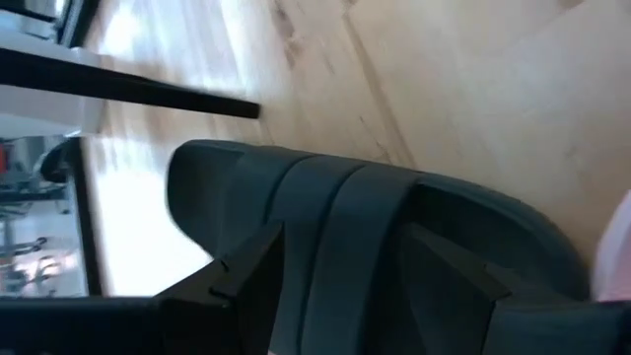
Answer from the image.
With y measured upward from the image's bottom edge, is the y of the pink slide near (x=612, y=267) greater than the y of the black slide near (x=342, y=200)?
a: yes b: no

b

If a scanner read this picture from top to bottom, which of the black slide near (x=342, y=200) or the pink slide near (x=612, y=267) would get scanned last?
a: the pink slide b: the black slide

a

Consider two statements: the black slide near (x=342, y=200) is to the right of the pink slide near (x=612, y=267), and the black slide near (x=342, y=200) is to the left of the pink slide near (x=612, y=267). Which statement holds, the first claim or the second claim?
a: the first claim b: the second claim

b

If someone at the camera is told to take the rightmost of the two, which do they pick, the black slide near (x=342, y=200) or the pink slide near (x=612, y=267)?
a: the black slide b: the pink slide

b

